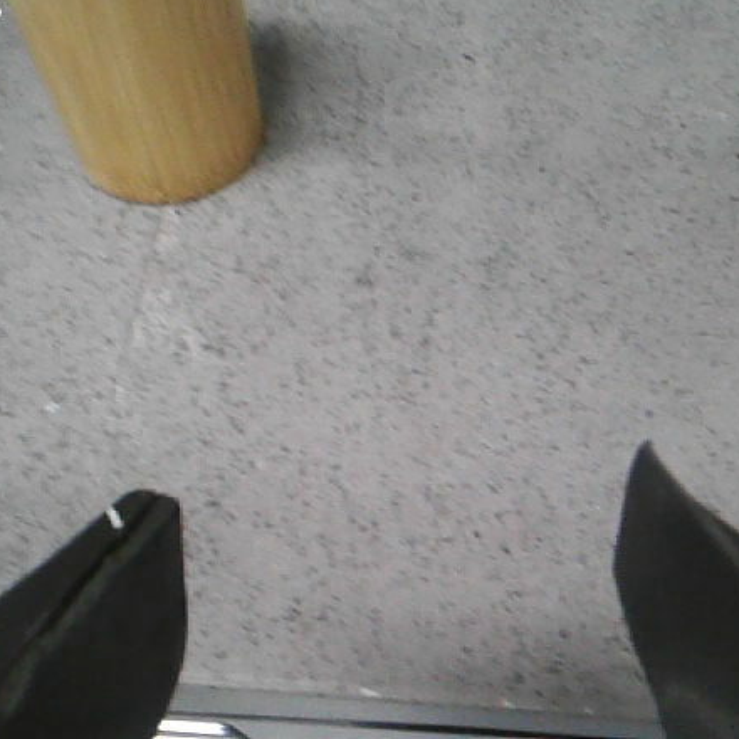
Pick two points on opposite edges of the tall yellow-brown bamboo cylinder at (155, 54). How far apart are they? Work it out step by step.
Actual span ≈ 7.4 cm
Opposite edges: (41, 73), (247, 40)
Span in pixels = √((247 - 41)² + (73 - 40)²) = 209 px
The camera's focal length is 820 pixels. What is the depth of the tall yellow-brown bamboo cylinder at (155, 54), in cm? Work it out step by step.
Depth = focal length × actual span / span in pixels = 820 × 7.4 / 209 = 29.0 cm
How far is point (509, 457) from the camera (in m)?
0.277
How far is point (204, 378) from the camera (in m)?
0.296
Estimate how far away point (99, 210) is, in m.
0.338
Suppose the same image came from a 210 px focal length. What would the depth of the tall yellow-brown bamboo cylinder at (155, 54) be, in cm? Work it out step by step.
Depth = focal length × actual span / span in pixels = 210 × 7.4 / 209 = 7.4 cm
